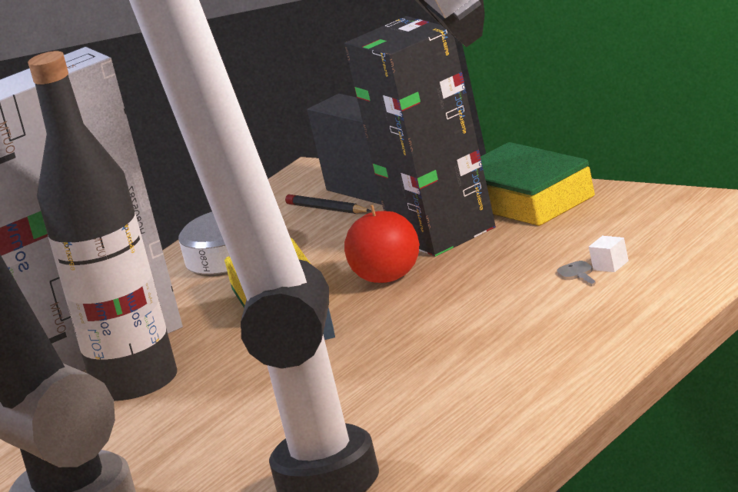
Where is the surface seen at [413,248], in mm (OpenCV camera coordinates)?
(39, 2, 2622)

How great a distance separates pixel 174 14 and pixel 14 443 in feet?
1.26

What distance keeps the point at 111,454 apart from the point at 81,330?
19.2 centimetres

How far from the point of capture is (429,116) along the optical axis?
8.645 ft

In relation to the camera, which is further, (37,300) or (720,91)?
(720,91)

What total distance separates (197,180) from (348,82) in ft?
1.39

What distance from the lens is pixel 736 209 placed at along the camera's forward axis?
2623 millimetres

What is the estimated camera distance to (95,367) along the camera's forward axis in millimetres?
2531

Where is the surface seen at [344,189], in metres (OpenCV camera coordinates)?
(-0.024, -0.054, 2.854)

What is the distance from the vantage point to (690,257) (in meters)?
2.55

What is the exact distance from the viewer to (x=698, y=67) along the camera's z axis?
118.80 inches

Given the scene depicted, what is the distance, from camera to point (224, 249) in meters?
2.73

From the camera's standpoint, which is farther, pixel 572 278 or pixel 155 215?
pixel 155 215

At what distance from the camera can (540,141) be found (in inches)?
125.57

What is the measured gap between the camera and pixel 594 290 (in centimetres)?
253.1

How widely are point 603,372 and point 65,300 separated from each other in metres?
0.50

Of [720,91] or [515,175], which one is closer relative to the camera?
[515,175]

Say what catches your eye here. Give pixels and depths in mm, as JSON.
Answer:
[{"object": "sponge", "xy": [535, 182], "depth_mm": 2683}, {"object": "key", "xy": [576, 271], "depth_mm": 2566}]
